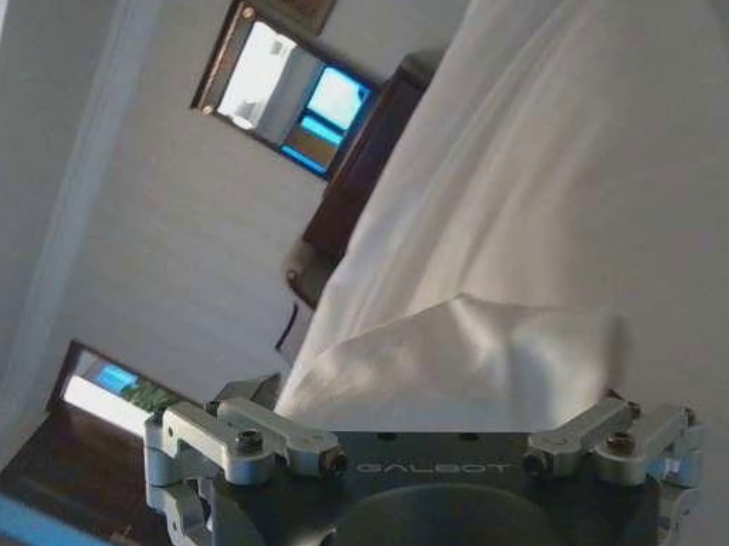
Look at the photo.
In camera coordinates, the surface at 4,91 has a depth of 2.76 m.
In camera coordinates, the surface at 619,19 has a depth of 0.47 m.
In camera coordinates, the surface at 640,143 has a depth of 0.33 m.
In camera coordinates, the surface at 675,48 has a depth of 0.42 m.
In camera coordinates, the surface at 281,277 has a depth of 3.94 m.
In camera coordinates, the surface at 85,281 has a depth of 4.25 m.
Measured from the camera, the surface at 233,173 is 3.66 m away.
